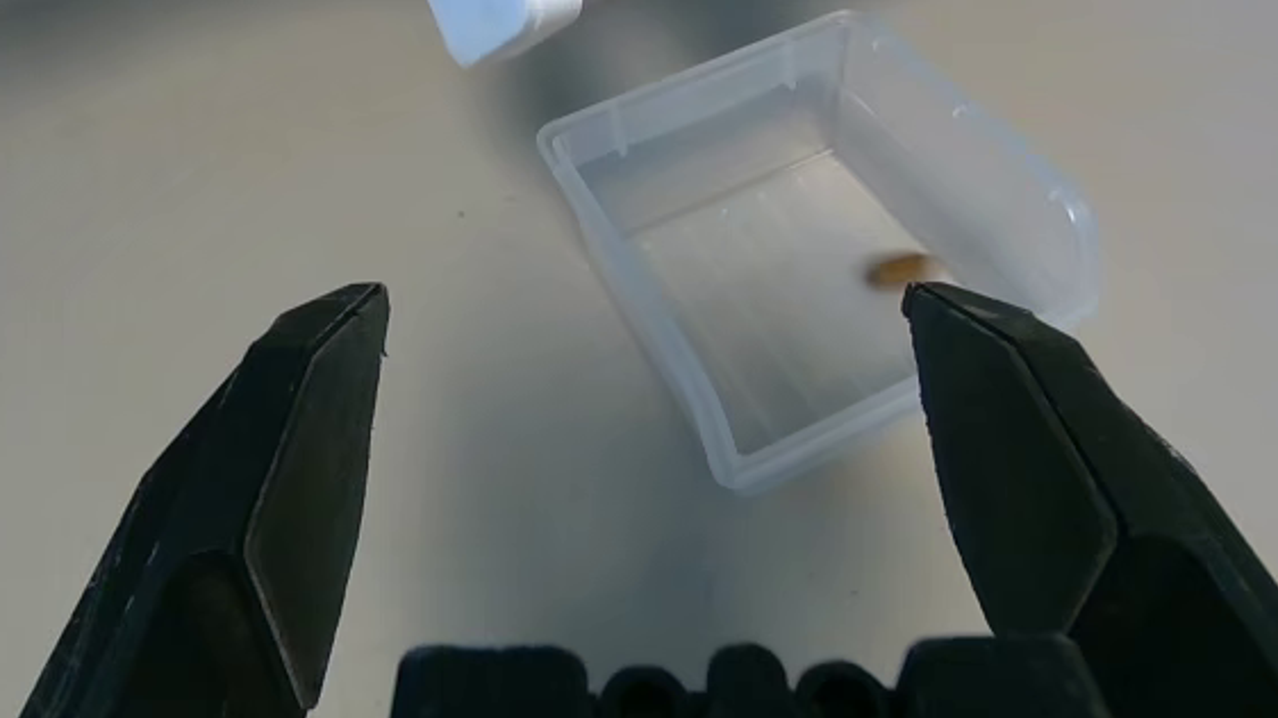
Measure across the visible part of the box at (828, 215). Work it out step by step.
True span ≈ 12.4 cm
Edges: (628, 323), (999, 124)
Span in the image = sqrt((999 - 628)^2 + (323 - 124)^2) = 421 px
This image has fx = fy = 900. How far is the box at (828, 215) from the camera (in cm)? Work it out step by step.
Depth = focal length * true span / span in the image = 900 * 12.4 / 421 = 26.5 cm
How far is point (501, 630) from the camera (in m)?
0.205
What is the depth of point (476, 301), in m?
0.274
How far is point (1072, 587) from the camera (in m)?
0.081
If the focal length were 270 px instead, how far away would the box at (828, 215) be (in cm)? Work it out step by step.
Depth = focal length * true span / span in the image = 270 * 12.4 / 421 = 8.0 cm
